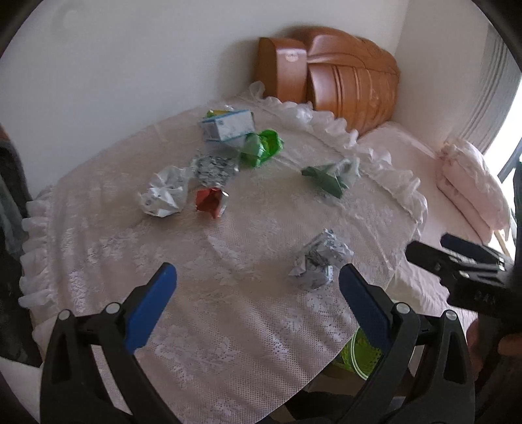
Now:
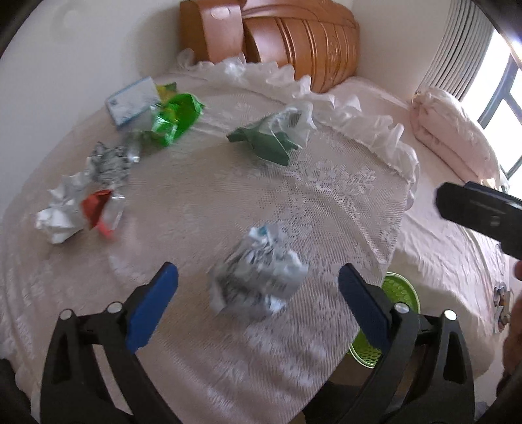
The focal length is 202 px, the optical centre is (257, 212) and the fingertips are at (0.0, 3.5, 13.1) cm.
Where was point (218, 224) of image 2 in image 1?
[292, 228]
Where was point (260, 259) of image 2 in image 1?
[330, 244]
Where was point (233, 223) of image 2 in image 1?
[302, 230]
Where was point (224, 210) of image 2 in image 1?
[297, 220]
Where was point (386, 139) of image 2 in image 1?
[405, 189]
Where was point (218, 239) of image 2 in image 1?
[292, 238]
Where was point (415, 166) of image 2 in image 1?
[424, 211]
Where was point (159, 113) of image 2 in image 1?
[261, 143]
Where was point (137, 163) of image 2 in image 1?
[234, 174]
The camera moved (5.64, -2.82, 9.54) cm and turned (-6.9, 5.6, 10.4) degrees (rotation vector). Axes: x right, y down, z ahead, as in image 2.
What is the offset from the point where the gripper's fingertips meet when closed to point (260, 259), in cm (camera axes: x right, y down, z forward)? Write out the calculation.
In image 1: (330, 244)
Lens distortion: small
Corrected for the turn = (330, 244) rotated by (6.9, -5.6, -10.4) degrees = (310, 208)
Parallax in y = 208 - 259 = -51 px
Pixels from centre = 208 - 212 = -4 px
Depth = (focal length × move down - pixels from centre × move ahead) / parallax = (202 × (-2.82) - (-4) × 9.54) / (-51) = (-569.64 - (-38.16)) / (-51) = -531.48 / (-51) = 10.4 cm
Right of the camera = (x - centre x) × depth / focal length = (260 - 257) × 10.4 / 202 = 0.2 cm
Down from the camera = (y - centre y) × depth / focal length = (259 - 212) × 10.4 / 202 = 2.4 cm
Offset = (right, down, depth) - fingertips = (0.2, 2.4, 10.4) - (0.0, 3.5, 13.1) = (0.2, -1.1, -2.7) cm
Between the fingers? maybe
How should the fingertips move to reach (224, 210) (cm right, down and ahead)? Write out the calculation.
In image 1: (297, 220)
Lens distortion: small
Corrected for the turn = (297, 220) rotated by (6.9, -5.6, -10.4) degrees = (276, 190)
Parallax in x = 276 - 224 = 52 px
Pixels from centre = 276 - 257 = 19 px
Depth = (focal length × move right - pixels from centre × move ahead) / parallax = (202 × 5.64 - 19 × 9.54) / 52 = (1139.28 - 181.26) / 52 = 958.02 / 52 = 18.4 cm
Right of the camera = (x - centre x) × depth / focal length = (224 - 257) × 18.4 / 202 = -3.0 cm
Down from the camera = (y - centre y) × depth / focal length = (210 - 212) × 18.4 / 202 = -0.2 cm
Offset = (right, down, depth) - fingertips = (-3.0, -0.2, 18.4) - (0.0, 3.5, 13.1) = (-3.0, -3.7, 5.3) cm
Between the fingers? no
